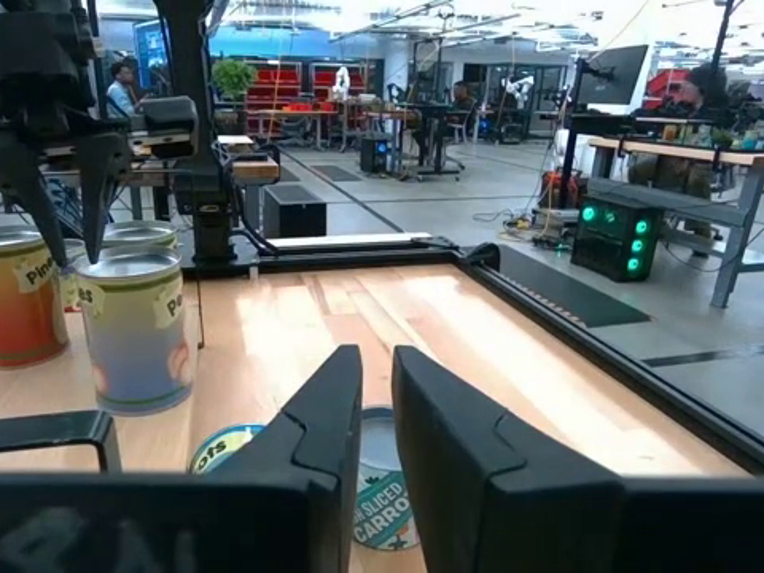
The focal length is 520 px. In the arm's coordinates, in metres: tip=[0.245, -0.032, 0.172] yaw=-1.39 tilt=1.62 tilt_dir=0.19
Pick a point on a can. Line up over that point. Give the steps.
Can: pixel (134, 325)
Spot straight below the gripper: below the image
Gap right in the image ~ -0.139 m
Gap up in the image ~ 0.204 m
Image right, in the arm's axes = (cos(yaw), sin(yaw)) = (cos(-1.39), sin(-1.39)) = (0.180, -0.984)
Image up, in the arm's axes = (-sin(yaw), cos(yaw)) = (0.984, 0.180)
Move = gap right * image right + gap up * image up = -0.139 * (0.180, -0.984) + 0.204 * (0.984, 0.180) = (0.176, 0.173) m
Goal = tip + move = (0.245, -0.032) + (0.176, 0.173) = (0.421, 0.141) m
Length of the move = sqrt(0.176**2 + 0.173**2) = 0.247 m
Lined up already (within 0.02 m)? 0.247 >= 0.02, so no
